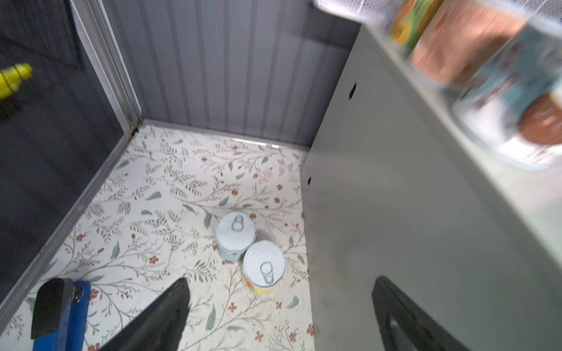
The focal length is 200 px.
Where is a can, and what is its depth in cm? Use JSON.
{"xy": [264, 266], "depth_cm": 34.2}
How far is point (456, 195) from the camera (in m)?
0.138
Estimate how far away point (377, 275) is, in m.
0.211
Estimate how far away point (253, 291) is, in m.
0.367
